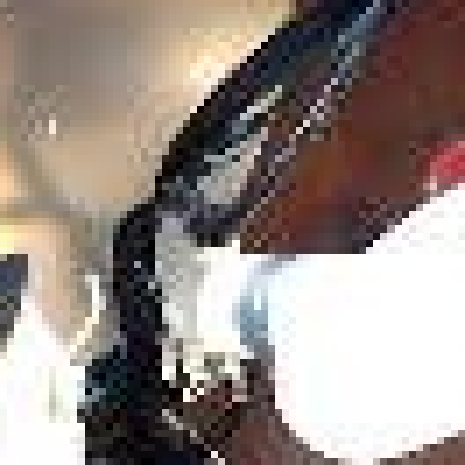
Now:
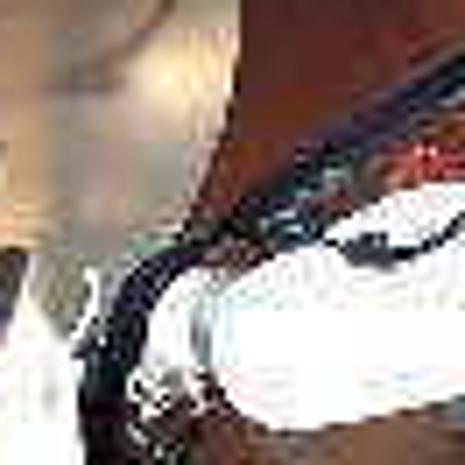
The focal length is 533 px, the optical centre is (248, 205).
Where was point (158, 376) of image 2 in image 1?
[198, 360]
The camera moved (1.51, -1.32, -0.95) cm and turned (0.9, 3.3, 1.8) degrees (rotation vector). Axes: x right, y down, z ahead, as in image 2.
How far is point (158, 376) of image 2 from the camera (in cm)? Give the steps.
Same point in image 1: (198, 360)
Lens distortion: too large to triangulate
Estimated depth ≈ 52.2 cm
